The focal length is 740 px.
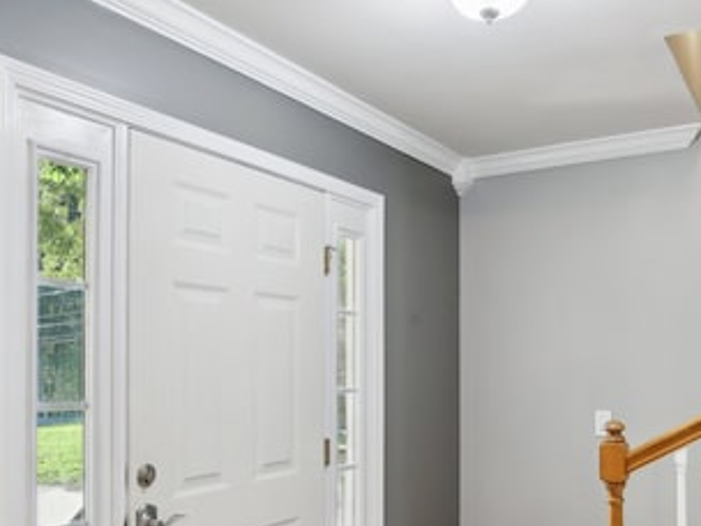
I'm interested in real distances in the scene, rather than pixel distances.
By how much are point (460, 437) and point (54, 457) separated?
2341mm

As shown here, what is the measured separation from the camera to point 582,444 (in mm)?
3462

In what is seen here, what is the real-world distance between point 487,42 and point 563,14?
285mm

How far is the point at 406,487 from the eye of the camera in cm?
333

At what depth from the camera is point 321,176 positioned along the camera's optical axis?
2.89 meters

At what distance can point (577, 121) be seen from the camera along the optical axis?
3253 millimetres

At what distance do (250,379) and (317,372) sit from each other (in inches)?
14.8

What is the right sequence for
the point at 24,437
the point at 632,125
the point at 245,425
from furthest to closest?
1. the point at 632,125
2. the point at 245,425
3. the point at 24,437

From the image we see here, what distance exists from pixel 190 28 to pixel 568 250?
6.93ft

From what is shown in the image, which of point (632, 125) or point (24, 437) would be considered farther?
point (632, 125)

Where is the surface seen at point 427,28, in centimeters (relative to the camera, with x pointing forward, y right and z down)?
(240, 25, -73)

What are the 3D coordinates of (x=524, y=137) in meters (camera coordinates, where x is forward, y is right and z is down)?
(3.49, 0.82, -0.58)

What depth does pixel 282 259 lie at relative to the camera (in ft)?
8.80

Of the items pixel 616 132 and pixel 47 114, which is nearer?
pixel 47 114

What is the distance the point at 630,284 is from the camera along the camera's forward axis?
3.44 m

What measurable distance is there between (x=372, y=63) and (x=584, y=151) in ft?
4.48

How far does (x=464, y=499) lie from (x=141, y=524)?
2.10 meters

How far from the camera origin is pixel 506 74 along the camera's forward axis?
276 cm

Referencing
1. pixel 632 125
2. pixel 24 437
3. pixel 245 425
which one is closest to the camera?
pixel 24 437

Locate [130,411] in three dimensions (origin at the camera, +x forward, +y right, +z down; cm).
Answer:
(209, -61, 42)

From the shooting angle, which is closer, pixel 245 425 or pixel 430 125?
pixel 245 425

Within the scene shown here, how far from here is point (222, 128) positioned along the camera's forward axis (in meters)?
2.47

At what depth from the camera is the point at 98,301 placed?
6.68ft
